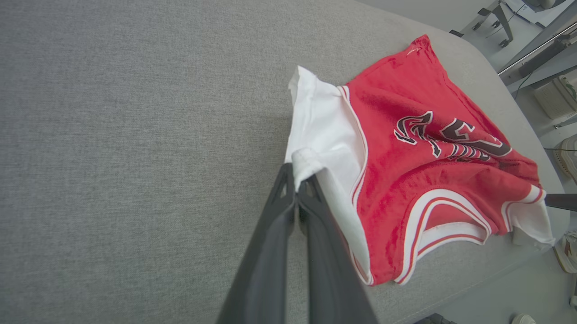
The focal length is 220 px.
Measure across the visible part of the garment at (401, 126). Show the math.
Actual size ≈ 24.9 cm
Opposite edges: (384, 58), (434, 248)
Size in the image = √((434 - 384)² + (248 - 58)²) = 196 px
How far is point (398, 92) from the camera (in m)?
0.288
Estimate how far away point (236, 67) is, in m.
0.220
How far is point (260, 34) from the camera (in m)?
0.251
